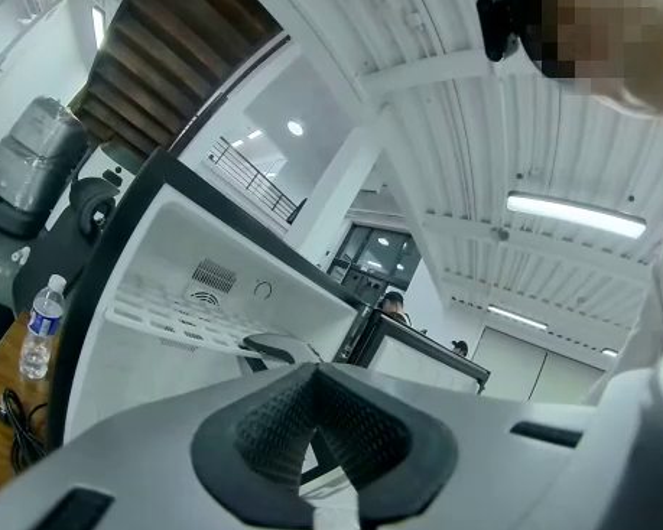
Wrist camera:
Q: Which has the larger distance to the camera, the point at (322,93) or the point at (397,220)?
A: It's the point at (397,220).
Q: Is the distance from the camera to the point at (379,68) greater than the distance to the point at (477,327)? True or false?
A: False.
Q: Give me the direct distance from the point at (379,68) to the point at (477,327). Use meters. No need to be exact.
A: Close to 4.8 meters.
Q: In this picture, how far from the camera is the point at (201,370) (meters)? No need to be exact.
A: Roughly 0.4 meters from the viewpoint.
Q: From the camera, how far is the point at (328,357) (meters)? No need to be exact.
A: Close to 0.4 meters.
Q: Length of the straight line joining the point at (397,220) and the point at (328,357) (meters)? No need to be exact.
A: About 3.9 meters.
Q: Depth to the point at (477,130), please. Use meters. No need to be exact.
A: Close to 1.4 meters.
